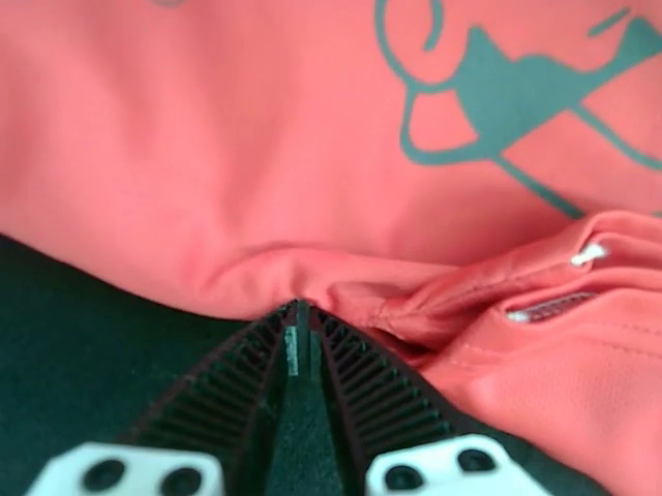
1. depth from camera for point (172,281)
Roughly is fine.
12 cm.
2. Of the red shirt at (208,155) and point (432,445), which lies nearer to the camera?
Should be point (432,445).
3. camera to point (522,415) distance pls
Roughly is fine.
About 13 cm.
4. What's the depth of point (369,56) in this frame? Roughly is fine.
Roughly 11 cm from the viewpoint.
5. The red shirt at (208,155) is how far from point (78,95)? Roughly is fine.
It's about 3 cm.
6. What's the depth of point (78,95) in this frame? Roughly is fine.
Maybe 11 cm.
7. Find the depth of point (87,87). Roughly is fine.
I'd estimate 11 cm.
